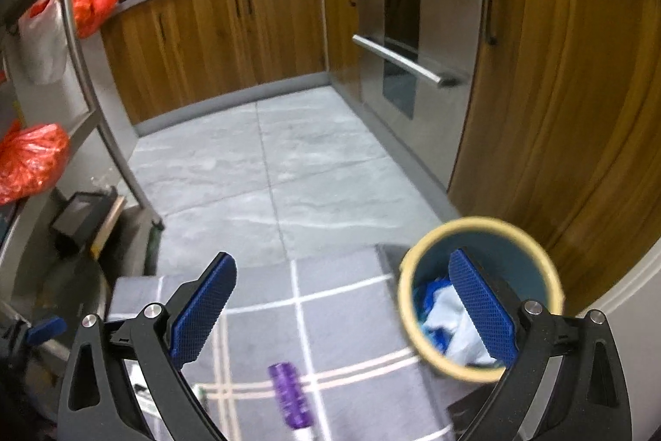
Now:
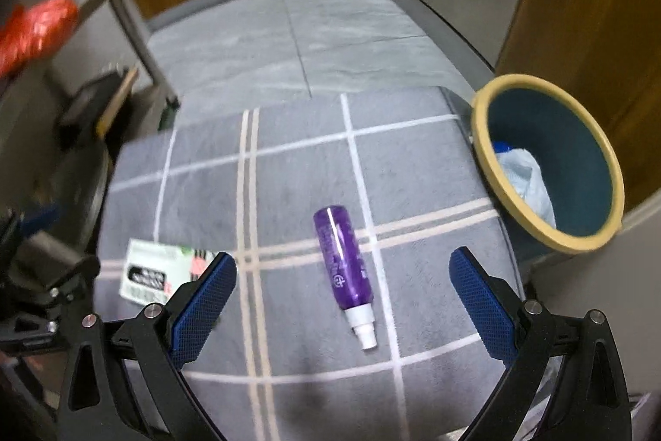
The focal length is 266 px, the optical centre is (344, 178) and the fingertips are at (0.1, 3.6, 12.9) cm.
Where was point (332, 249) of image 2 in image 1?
[281, 391]
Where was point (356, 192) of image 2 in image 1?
[301, 348]
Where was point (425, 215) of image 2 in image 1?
[356, 365]
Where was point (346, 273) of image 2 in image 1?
[291, 408]
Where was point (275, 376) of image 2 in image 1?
out of view
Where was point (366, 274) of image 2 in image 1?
[307, 407]
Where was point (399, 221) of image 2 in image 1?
[335, 370]
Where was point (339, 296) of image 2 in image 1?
[288, 421]
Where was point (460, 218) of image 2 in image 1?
[385, 366]
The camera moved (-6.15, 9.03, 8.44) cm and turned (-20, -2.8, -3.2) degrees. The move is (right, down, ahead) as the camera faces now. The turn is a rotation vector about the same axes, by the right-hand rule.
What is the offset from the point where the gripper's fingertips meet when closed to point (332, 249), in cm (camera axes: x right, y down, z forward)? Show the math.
Match in image 1: (281, 391)
Lens distortion: too large to triangulate
Depth ~ 21.6 cm
Right of the camera = (x - centre x) * depth / focal length = (332 - 344) * 21.6 / 266 = -1.0 cm
Down from the camera = (y - centre y) * depth / focal length = (249 - 178) * 21.6 / 266 = 5.8 cm
From the fingertips = (right, down, depth) - fingertips = (-1.0, 5.8, 21.6) - (0.1, 3.6, 12.9) = (-1.1, 2.2, 8.7) cm
If I closed now, would that point be between the fingertips? no
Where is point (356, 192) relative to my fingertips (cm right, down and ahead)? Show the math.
Match in image 1: (301, 348)
Lens distortion: too large to triangulate
Depth ~ 27.0 cm
Right of the camera ~ 1.1 cm
Down from the camera ~ 1.3 cm
From the fingertips = (right, down, depth) - fingertips = (1.1, 1.3, 27.0) - (0.1, 3.6, 12.9) = (1.0, -2.3, 14.1) cm
If I closed now, would that point be between the fingertips? no
